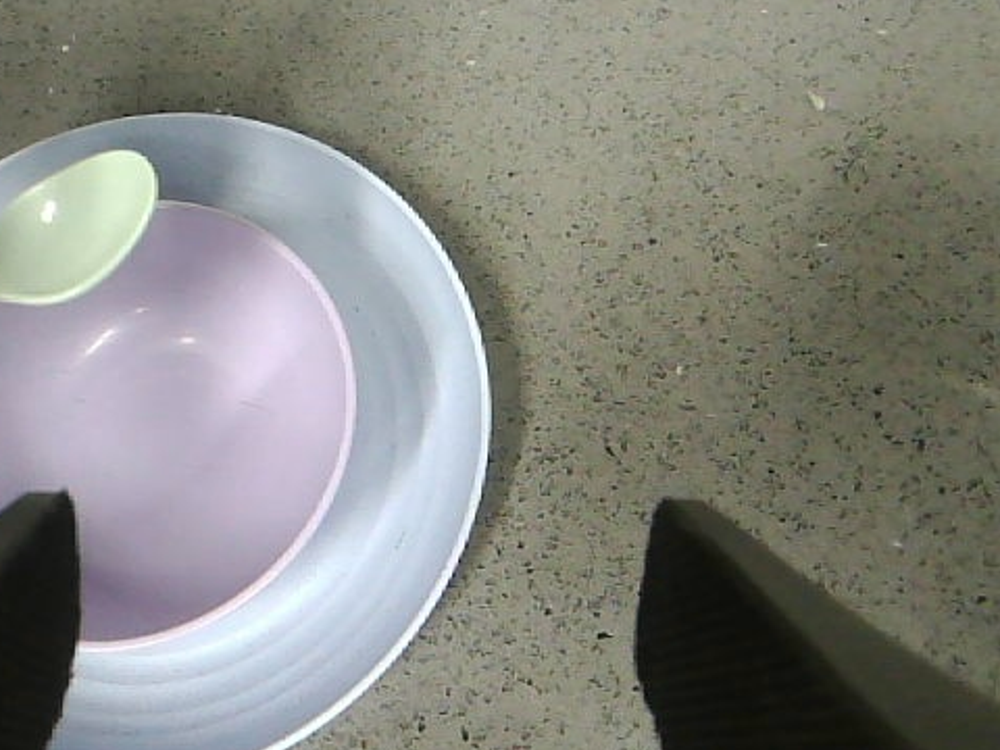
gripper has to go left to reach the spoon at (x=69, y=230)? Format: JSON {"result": true}
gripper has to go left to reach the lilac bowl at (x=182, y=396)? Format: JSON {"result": true}
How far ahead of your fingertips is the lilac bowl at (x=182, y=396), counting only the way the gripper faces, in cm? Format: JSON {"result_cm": 21.6}
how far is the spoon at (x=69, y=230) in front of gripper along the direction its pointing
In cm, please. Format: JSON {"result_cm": 14.5}
